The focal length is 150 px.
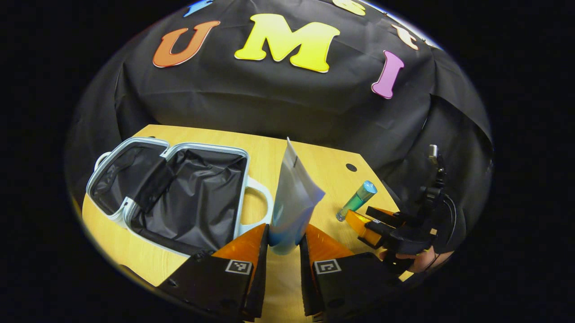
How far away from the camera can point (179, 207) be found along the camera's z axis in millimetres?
239

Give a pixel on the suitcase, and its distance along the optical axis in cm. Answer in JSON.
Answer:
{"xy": [179, 197], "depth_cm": 25.8}

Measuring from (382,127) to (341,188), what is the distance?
46.4 centimetres

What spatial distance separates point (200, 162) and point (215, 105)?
11.49 inches

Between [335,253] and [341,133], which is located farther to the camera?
[341,133]

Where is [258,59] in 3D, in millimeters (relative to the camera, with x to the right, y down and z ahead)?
(-97, -428, 376)

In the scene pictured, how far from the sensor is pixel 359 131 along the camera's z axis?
0.61m

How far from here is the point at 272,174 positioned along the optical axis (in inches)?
17.15

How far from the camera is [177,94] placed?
16.16 inches

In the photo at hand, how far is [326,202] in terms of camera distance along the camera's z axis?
38.3 cm

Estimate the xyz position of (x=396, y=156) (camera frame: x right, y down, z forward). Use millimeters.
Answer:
(728, -59, 732)

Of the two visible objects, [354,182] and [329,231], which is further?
[354,182]

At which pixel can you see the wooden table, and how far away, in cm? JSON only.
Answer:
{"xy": [269, 154], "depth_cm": 51.7}

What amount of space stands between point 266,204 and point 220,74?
0.53m

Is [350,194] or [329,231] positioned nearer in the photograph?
[329,231]

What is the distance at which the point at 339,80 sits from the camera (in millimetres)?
445

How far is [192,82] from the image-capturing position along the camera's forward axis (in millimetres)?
392

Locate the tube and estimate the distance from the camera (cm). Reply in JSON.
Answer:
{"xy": [292, 202], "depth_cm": 9.0}

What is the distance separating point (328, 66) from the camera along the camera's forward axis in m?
0.40

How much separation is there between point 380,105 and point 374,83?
0.419 ft
